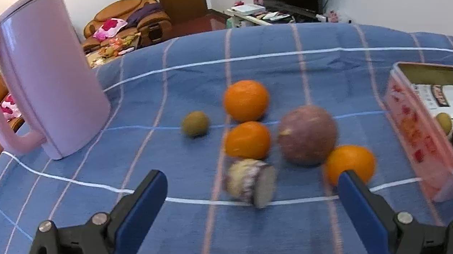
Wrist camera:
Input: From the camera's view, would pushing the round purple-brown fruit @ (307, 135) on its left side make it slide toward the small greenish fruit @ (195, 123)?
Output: no
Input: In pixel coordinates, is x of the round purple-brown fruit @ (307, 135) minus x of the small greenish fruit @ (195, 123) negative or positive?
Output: positive
